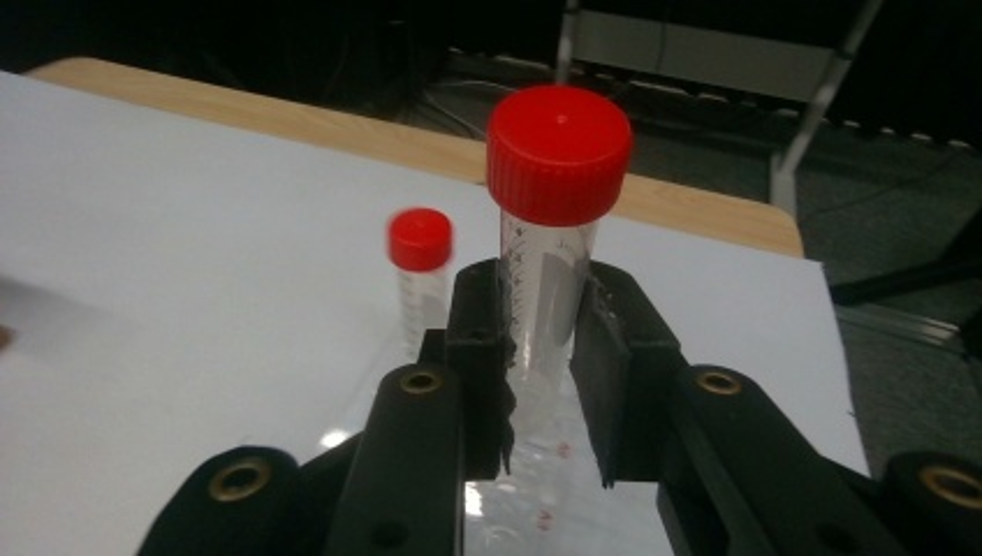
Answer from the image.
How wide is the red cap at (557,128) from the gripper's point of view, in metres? I'd say 0.016 m.
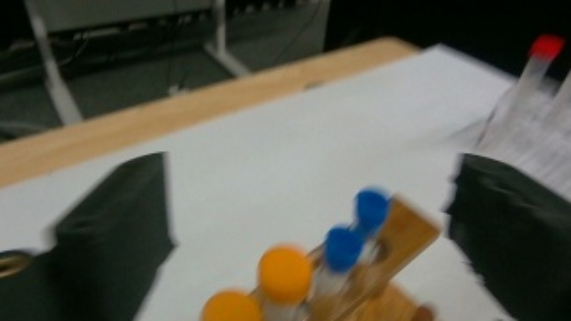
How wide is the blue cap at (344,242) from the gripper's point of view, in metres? I'd say 0.015 m.
